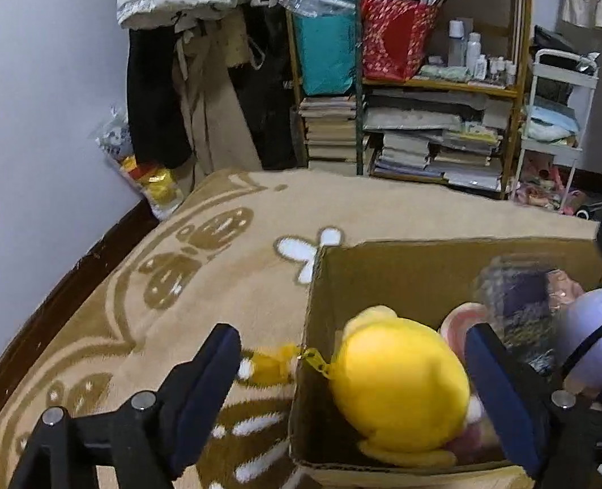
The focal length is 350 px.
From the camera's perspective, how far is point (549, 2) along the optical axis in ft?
2.37

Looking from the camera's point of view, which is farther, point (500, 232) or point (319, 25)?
point (319, 25)

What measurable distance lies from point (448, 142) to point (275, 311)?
890 mm

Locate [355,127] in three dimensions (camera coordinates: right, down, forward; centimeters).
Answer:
(15.6, -35.0, 99.5)

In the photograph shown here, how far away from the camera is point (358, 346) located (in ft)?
0.61

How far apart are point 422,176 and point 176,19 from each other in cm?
87.4

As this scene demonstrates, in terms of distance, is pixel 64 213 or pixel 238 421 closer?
pixel 238 421

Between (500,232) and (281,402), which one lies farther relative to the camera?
(500,232)

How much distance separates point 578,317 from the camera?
14.7 cm

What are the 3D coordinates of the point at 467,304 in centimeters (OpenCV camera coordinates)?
(12.7, 4.8, 24.5)

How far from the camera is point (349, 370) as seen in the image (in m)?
0.18

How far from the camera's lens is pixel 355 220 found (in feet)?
1.44

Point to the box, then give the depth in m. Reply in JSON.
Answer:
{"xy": [409, 257], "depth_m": 0.230}

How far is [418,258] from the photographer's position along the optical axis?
0.23 m

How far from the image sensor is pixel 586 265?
20.7 centimetres

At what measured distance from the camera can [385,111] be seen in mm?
1019

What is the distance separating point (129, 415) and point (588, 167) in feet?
5.08

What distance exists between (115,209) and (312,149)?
2.448 ft
